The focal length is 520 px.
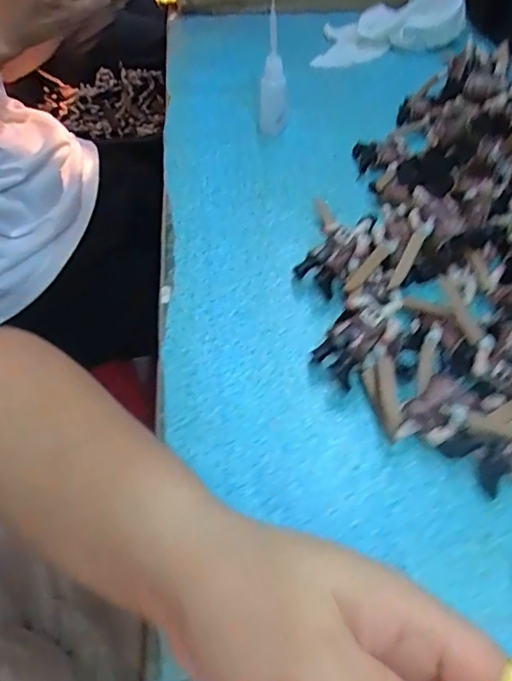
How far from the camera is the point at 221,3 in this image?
0.64 meters

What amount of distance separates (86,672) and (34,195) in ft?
1.60

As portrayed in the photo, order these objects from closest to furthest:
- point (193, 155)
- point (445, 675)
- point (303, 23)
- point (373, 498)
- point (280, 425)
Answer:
1. point (445, 675)
2. point (373, 498)
3. point (280, 425)
4. point (193, 155)
5. point (303, 23)

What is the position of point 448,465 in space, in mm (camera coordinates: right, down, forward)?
(107, 69, 285)

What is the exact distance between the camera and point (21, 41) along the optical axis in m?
0.42

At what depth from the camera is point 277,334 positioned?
34.6 cm

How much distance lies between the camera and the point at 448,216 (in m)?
0.35

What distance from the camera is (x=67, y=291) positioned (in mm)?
594

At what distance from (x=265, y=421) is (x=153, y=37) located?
99.2cm

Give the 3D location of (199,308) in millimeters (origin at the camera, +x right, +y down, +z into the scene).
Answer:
(-39, -22, 363)

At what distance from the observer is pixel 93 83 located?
3.422 feet

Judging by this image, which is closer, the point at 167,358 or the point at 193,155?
the point at 167,358

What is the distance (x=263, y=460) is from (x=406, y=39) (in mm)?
523

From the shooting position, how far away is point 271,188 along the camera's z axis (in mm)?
442

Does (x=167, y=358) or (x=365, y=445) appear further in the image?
(x=167, y=358)

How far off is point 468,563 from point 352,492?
6.5 cm

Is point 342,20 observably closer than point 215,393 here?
No

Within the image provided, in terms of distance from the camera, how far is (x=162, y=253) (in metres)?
0.40

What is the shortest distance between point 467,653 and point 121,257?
1.794 ft

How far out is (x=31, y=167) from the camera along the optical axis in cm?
60.2

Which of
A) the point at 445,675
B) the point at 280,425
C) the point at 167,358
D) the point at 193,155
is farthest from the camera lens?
the point at 193,155

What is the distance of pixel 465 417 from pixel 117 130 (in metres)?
0.96

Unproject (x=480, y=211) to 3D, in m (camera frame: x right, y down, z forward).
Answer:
(0.159, -0.092, 0.362)
